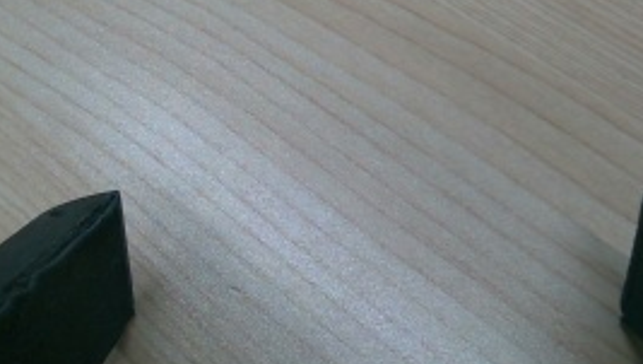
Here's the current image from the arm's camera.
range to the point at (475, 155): 11.2 cm
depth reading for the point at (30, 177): 11.1 cm
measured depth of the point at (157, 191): 10.9 cm
